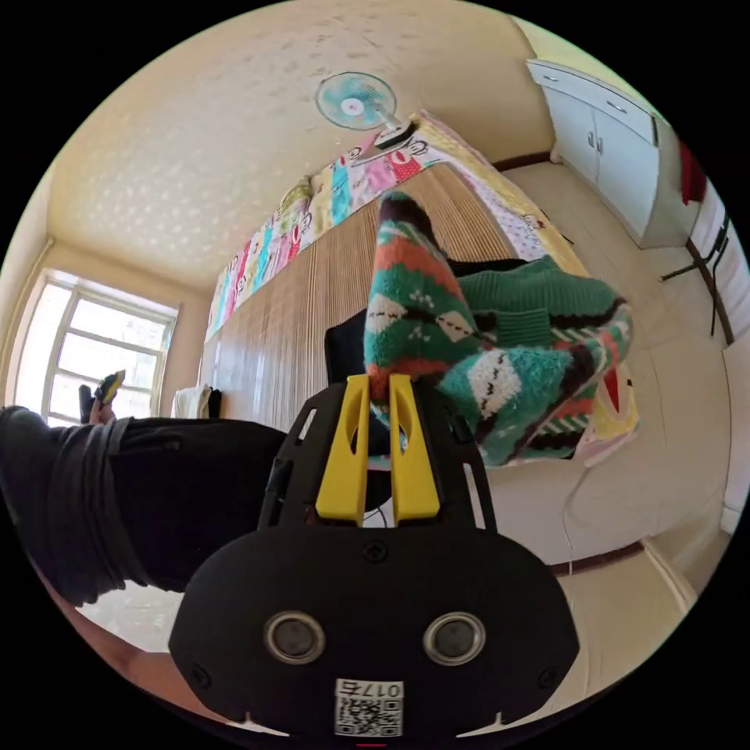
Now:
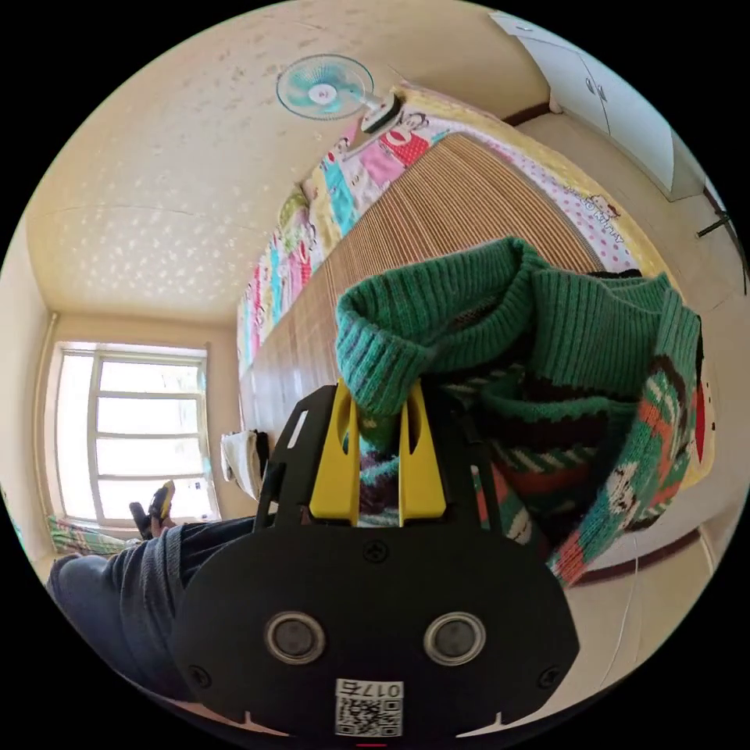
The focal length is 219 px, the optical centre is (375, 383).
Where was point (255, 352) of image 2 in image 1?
[227, 317]
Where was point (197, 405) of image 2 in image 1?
[157, 362]
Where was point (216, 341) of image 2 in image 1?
[190, 303]
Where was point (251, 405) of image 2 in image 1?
[211, 367]
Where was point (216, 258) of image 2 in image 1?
[214, 224]
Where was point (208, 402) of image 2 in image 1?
[169, 361]
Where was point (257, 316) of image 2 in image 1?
[237, 284]
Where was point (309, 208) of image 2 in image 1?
[311, 199]
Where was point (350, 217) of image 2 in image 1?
[343, 212]
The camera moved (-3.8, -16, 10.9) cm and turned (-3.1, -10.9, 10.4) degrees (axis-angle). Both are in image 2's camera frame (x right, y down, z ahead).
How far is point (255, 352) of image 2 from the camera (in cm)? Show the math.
Same point in image 1: (227, 317)
Lens distortion: too large to triangulate
Depth ~ 141.5 cm
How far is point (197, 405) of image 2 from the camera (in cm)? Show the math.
Same point in image 1: (157, 362)
Lens distortion: too large to triangulate
Depth ~ 195.4 cm
